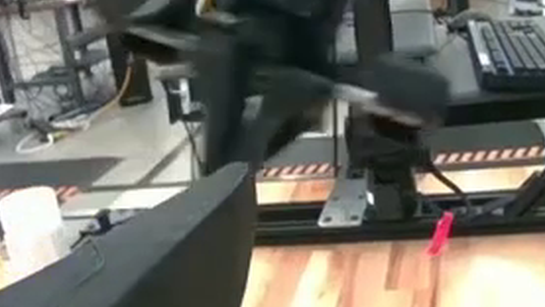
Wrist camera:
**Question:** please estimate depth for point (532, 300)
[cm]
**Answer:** 56.0 centimetres

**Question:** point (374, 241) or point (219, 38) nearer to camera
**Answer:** point (219, 38)

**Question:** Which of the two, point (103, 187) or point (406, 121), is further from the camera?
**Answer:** point (103, 187)

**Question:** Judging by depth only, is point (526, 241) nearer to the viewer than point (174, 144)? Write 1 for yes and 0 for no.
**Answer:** 1

